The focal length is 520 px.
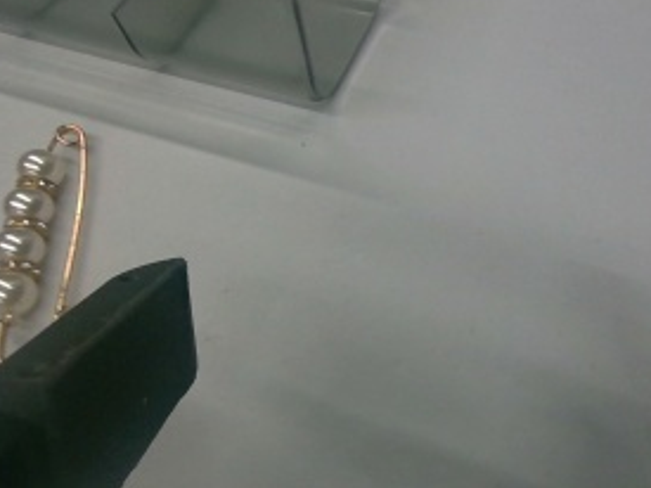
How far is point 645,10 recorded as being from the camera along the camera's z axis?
164 mm

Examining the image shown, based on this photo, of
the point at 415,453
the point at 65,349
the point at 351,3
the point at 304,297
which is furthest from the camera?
the point at 351,3

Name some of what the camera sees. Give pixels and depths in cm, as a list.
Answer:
- box (221, 22): 13.7 cm
- pearl pin (27, 235): 14.5 cm

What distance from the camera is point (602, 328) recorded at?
11.5 centimetres

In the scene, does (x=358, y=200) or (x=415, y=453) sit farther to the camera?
(x=358, y=200)

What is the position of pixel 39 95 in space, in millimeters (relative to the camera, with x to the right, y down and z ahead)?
(-94, -49, 180)

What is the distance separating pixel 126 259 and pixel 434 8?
130 mm

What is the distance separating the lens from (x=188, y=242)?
0.143 metres

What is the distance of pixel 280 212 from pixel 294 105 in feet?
0.127

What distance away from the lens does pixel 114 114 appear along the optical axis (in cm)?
17.1

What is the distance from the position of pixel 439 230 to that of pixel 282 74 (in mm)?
63

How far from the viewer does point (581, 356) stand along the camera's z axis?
0.113 m

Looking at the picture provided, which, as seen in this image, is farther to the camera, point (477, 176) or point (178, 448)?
point (477, 176)

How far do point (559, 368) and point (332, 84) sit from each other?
10.2 cm

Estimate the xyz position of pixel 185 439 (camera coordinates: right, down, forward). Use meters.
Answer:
(-0.031, 0.044, 0.118)

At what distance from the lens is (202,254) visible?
141mm

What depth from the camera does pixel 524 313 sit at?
0.394 feet

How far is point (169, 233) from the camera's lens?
0.477ft
